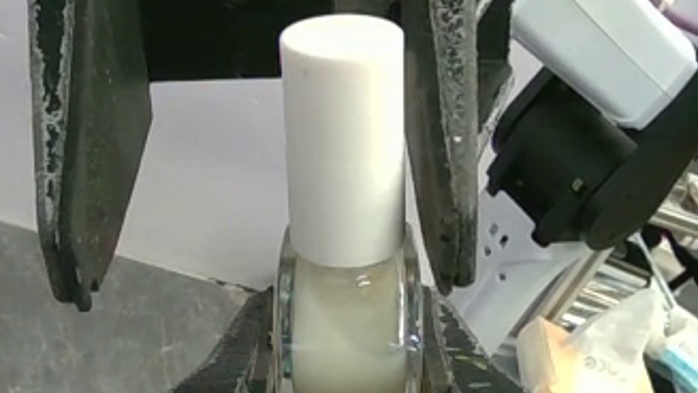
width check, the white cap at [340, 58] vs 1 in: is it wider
No.

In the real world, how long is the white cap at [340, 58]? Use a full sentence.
From one end to the other, the white cap at [340, 58] is roughly 1.3 in.

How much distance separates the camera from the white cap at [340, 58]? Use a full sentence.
The camera is separated from the white cap at [340, 58] by 3.9 in.

